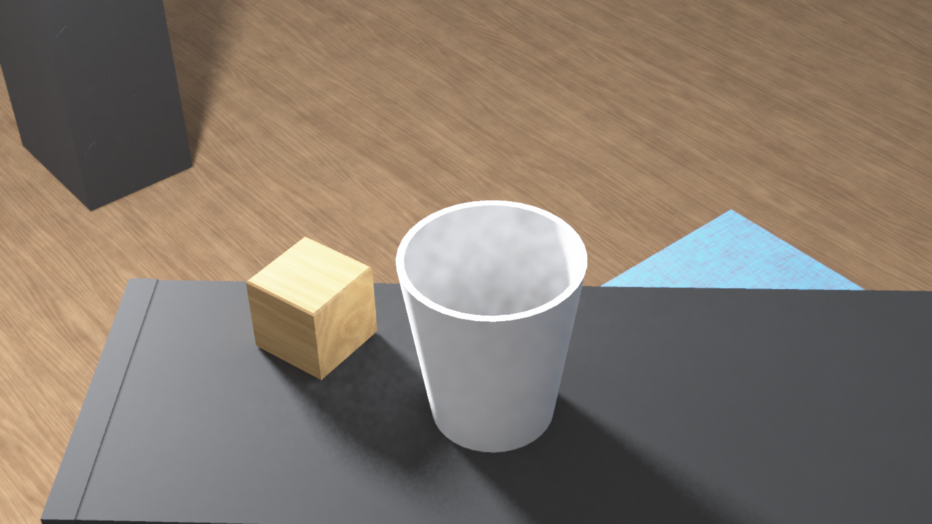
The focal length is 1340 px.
How far off is point column 146, row 295 from the cup seen at column 491, row 356, in mm? Format: JSON
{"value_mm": 217}
How far off is the cube seen at column 312, row 307 from point column 916, row 26, in mm? Format: JSON
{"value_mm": 2876}
How far off is point column 45, row 259 from point column 397, row 279, in mm? Format: JSON
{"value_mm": 678}
How far off is point column 693, row 283 from point column 538, row 249, in mm? Format: JSON
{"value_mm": 873}
Let me know the depth of the cube seen at column 312, row 307. Measure in mm. Format: JSON
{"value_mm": 599}
How far does the camera sit from point column 45, row 259, in mm? Format: JSON
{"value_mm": 2557}
